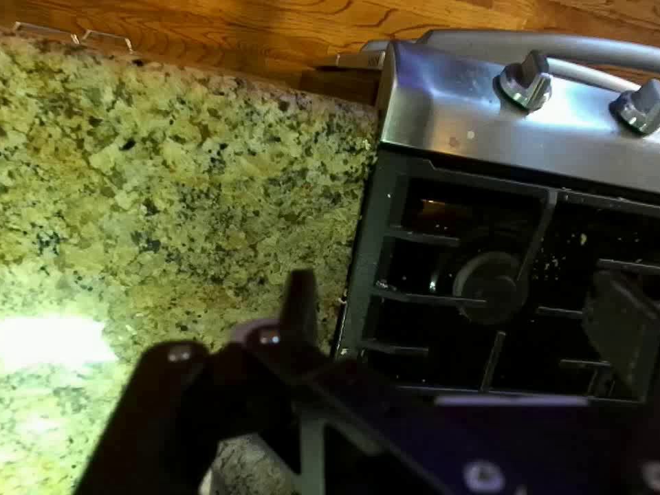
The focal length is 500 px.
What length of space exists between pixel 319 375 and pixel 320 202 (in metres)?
0.387

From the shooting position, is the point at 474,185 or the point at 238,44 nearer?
the point at 474,185

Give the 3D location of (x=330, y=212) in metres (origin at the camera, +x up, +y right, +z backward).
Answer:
(0.033, 0.001, -0.479)

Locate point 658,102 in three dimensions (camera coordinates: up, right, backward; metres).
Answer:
(0.135, 0.305, -0.452)

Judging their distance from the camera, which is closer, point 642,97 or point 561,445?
point 561,445

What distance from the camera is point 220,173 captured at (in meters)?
0.459

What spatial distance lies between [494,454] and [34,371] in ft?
1.802

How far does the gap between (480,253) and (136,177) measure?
0.337 metres

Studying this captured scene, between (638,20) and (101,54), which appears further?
(638,20)

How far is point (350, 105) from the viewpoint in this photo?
454 mm

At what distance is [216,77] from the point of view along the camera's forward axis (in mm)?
437

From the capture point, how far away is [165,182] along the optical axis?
459 mm

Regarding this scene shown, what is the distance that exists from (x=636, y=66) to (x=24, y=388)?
27.18 inches

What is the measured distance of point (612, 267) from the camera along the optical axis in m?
0.518

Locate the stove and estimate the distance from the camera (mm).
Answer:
(577, 151), 454 mm

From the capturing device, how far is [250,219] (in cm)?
47.5

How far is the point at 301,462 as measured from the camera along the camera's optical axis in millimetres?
103

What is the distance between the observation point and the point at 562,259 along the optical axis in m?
0.521
